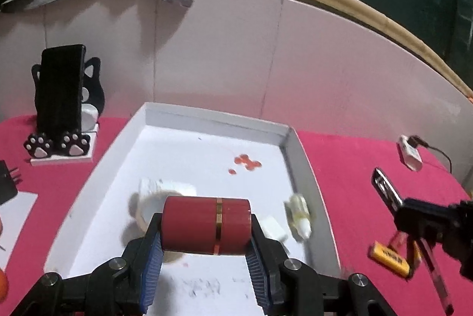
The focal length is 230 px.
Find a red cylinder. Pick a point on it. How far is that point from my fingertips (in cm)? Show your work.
Where the fingertips would meet: at (202, 226), depth ≈ 13.1 cm
Red cylinder: at (196, 224), depth ≈ 10.1 cm
Ahead = object depth - fingertip depth = 10.1 - 13.1 = -3.0 cm
Right of the fingertips ≈ -0.3 cm
Down from the fingertips ≈ -0.9 cm
Straight-line distance = √(ahead² + right² + down²) = √((-3.0)² + (-0.3)² + (-0.9)²) = 3.1 cm
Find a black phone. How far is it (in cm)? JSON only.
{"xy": [59, 72], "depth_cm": 27.3}
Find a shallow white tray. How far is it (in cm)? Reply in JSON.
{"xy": [190, 145], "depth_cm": 35.6}
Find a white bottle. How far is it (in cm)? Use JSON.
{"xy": [301, 219], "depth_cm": 24.3}
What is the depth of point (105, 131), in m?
0.359
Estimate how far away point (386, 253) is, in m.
0.209
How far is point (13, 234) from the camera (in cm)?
18.9
